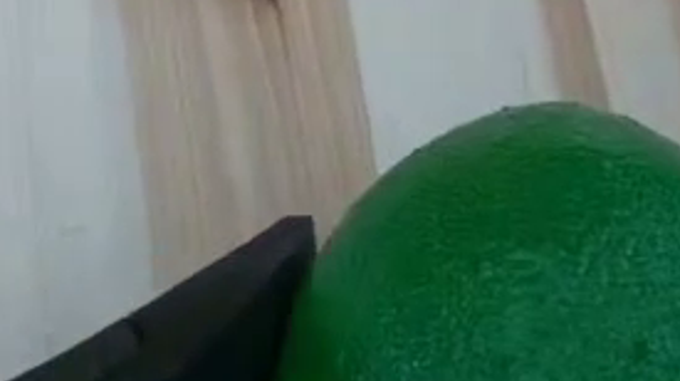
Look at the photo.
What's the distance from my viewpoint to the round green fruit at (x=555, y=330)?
Roughly 2.9 in from the viewpoint.

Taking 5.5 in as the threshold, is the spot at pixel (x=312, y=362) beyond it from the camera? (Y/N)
N

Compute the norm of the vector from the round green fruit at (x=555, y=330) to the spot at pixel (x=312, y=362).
About 1.0 in apart.

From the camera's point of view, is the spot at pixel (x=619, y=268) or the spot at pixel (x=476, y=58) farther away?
The spot at pixel (x=476, y=58) is more distant.

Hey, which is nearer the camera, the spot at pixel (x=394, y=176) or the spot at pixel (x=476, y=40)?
Looks like the spot at pixel (x=394, y=176).

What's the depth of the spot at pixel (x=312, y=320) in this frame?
I'd say 3.5 in.

